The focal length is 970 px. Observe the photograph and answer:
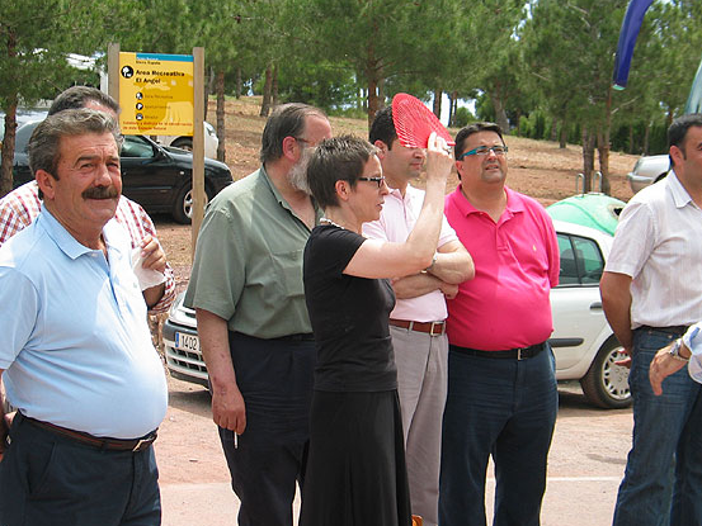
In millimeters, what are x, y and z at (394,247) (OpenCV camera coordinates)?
(146, -52, 3272)

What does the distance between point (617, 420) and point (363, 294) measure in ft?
17.0

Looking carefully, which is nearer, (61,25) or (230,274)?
(230,274)

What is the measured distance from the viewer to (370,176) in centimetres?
337

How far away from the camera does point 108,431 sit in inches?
112

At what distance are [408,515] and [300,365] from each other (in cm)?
70

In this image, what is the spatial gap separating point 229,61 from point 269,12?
1.85 metres

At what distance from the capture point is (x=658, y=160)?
24.1 meters

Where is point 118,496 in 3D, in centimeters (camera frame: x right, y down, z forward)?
(-69, 69, 289)

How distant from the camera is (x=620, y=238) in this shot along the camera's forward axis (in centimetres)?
414

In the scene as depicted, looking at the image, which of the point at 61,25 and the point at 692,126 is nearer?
the point at 692,126

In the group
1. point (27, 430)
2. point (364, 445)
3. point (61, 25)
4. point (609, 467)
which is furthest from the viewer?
point (61, 25)

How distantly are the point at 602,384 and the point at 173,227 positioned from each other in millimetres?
9940

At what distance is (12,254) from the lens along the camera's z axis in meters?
2.72

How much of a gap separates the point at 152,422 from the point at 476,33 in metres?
23.4

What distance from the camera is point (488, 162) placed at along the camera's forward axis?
4.22 metres

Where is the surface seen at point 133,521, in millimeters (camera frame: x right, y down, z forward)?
(-669, 798, 3003)

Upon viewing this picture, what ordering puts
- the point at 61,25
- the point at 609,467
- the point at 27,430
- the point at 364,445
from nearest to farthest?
the point at 27,430 < the point at 364,445 < the point at 609,467 < the point at 61,25

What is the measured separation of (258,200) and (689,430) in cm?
210

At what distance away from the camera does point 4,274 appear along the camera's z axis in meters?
2.67

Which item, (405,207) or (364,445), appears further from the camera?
(405,207)

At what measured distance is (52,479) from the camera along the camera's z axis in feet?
9.04

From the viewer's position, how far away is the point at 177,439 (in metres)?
6.50
